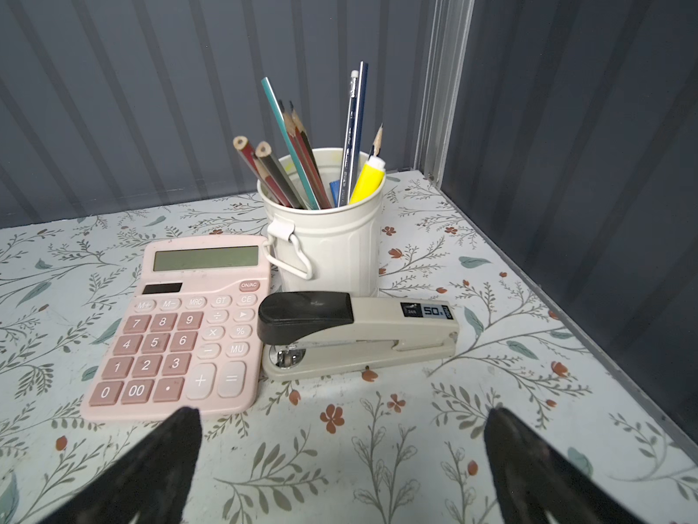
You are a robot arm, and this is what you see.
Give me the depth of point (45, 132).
35.0 centimeters.

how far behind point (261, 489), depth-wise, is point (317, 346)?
4.5 centimeters.

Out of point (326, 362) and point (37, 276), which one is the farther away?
Point (37, 276).

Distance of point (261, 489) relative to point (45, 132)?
45.9 centimeters.

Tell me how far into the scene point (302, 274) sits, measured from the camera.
20.6 centimeters.

